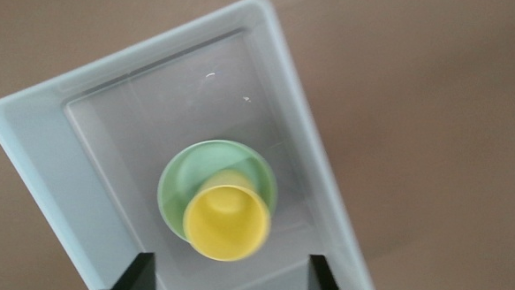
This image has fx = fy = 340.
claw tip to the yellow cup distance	195 mm
